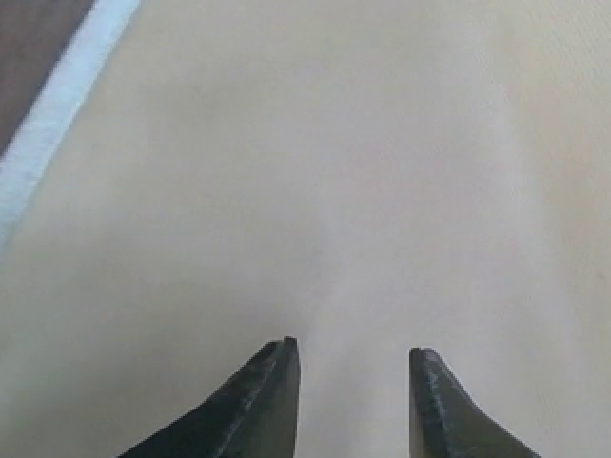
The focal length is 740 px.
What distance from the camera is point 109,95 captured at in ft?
0.590

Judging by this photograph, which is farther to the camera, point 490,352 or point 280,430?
point 490,352

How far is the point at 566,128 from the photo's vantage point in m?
0.207

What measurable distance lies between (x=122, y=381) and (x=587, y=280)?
0.429 ft

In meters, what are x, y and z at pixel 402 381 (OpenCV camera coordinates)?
(0.026, 0.041, 0.199)

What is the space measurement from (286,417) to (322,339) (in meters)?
0.063

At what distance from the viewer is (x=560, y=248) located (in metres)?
0.208

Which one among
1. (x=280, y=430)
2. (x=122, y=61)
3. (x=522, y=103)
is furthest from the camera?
(x=522, y=103)

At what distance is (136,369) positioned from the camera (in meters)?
0.184

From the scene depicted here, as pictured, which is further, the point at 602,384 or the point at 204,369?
the point at 602,384

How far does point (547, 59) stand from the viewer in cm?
20.4

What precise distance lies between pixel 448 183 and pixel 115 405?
10.2cm

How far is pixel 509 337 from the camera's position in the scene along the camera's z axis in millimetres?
205

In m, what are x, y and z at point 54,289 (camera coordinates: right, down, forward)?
(-0.058, 0.014, 0.179)

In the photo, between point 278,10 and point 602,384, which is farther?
point 602,384

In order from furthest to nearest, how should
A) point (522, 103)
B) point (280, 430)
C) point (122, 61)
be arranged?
point (522, 103) > point (122, 61) > point (280, 430)

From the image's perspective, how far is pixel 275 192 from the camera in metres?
0.189

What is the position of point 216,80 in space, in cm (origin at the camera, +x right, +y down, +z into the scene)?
(-2.1, -3.6, 18.5)

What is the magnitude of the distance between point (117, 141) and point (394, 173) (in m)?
0.069

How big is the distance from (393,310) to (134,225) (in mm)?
69

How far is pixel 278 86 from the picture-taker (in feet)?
0.617

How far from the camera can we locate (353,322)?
0.195 m
